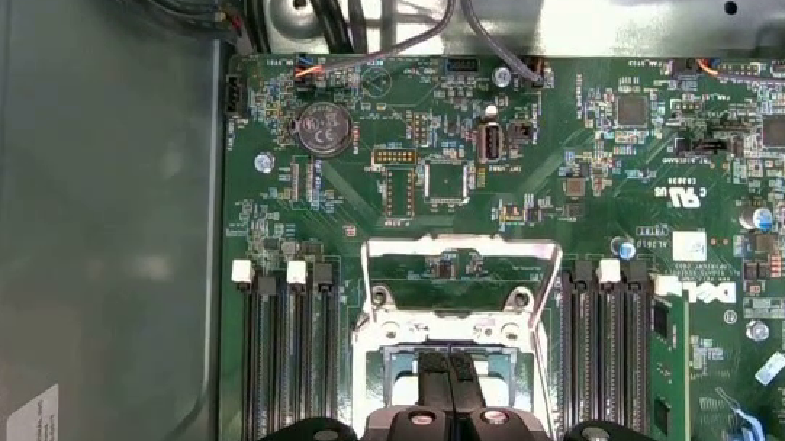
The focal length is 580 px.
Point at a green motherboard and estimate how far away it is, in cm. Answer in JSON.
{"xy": [421, 173], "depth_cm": 22.9}
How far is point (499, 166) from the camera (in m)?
0.229
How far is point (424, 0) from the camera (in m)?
0.247
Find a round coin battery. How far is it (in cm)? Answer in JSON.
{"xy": [325, 129], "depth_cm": 22.5}
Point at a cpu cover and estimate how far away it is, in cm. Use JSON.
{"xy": [450, 330], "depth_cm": 21.9}
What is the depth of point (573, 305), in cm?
22.2
